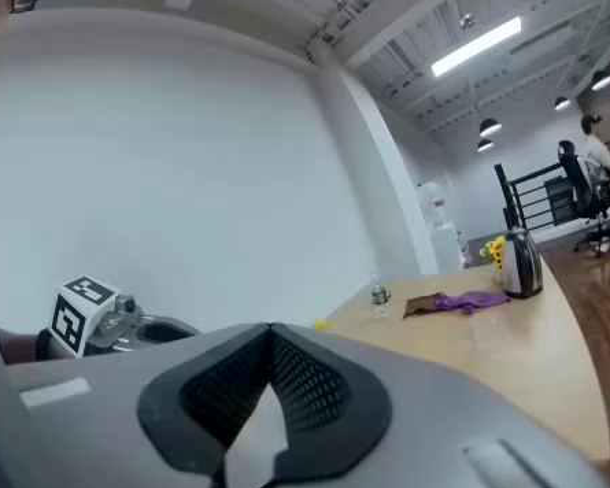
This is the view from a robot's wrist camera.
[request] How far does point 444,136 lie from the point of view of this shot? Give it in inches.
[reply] It's roughly 177.6 inches from the lens.
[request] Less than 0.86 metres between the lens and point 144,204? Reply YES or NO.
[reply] YES
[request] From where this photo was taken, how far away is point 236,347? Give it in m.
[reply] Looks like 0.082 metres.
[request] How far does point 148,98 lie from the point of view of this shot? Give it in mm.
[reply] 636 millimetres, roughly.
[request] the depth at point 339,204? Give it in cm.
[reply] Approximately 137.6 centimetres.
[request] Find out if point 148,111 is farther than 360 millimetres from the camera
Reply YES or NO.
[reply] YES
